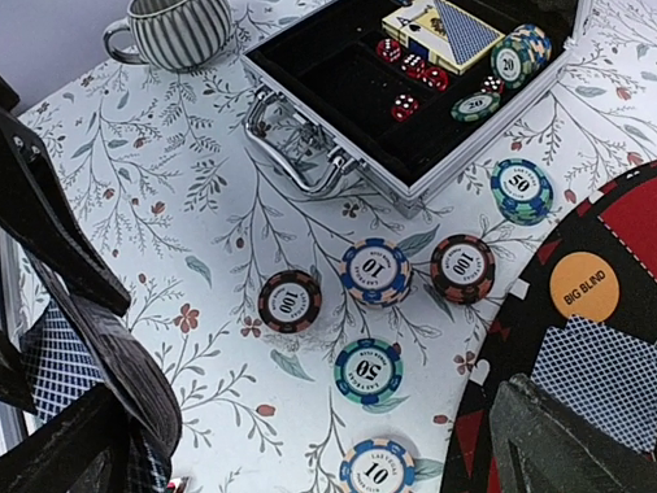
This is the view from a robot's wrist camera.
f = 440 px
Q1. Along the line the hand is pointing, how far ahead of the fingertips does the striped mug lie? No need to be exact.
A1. ~13 inches

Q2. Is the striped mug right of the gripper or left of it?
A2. left

